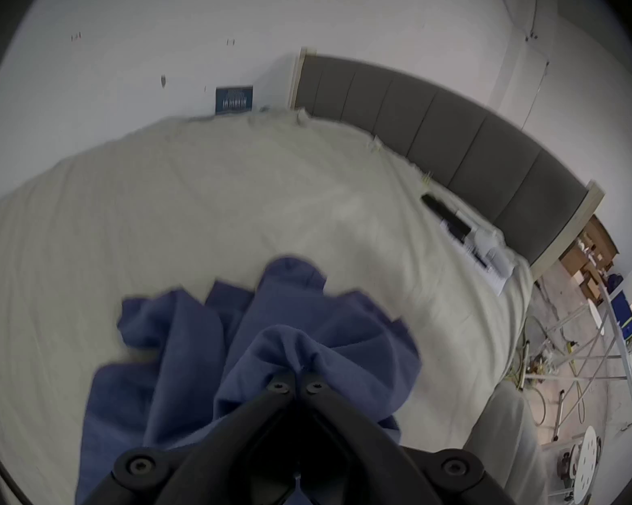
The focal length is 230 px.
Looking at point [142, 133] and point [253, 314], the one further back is point [142, 133].
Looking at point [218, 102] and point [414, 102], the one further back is point [218, 102].
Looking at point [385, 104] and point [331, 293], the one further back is point [385, 104].
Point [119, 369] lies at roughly 0.139 m from the camera.
